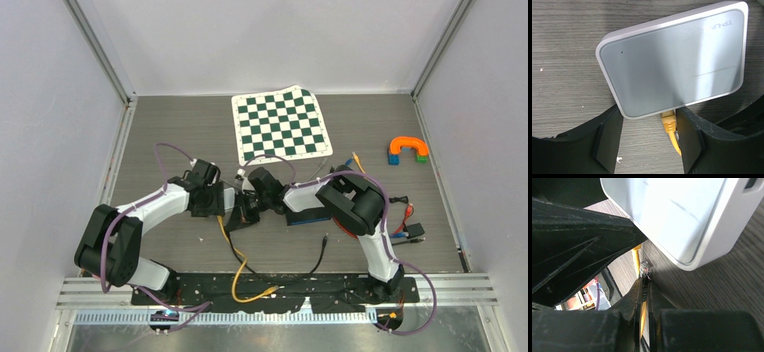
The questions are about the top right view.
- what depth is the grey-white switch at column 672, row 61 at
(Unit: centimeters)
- It's 10.9 cm away.
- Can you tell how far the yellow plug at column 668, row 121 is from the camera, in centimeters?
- Roughly 14.6 cm from the viewpoint.
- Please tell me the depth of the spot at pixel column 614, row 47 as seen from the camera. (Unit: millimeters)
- The camera is 100 mm from the spot at pixel column 614, row 47.
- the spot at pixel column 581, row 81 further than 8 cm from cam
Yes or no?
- Yes
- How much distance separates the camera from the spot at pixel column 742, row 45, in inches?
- Around 4.2 in.
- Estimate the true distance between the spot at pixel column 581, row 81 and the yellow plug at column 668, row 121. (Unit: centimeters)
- Somewhere around 8.6 cm.
